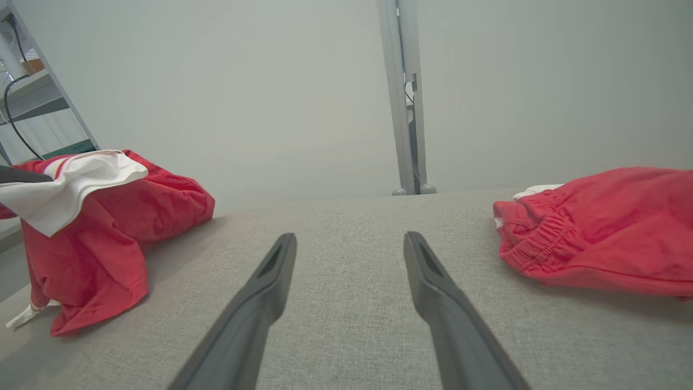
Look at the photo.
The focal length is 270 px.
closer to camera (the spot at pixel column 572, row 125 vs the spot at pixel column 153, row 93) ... spot at pixel column 572, row 125
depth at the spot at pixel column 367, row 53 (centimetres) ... 56.9
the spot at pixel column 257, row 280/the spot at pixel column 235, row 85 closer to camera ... spot at pixel column 257, row 280
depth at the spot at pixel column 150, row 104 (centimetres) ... 74.5
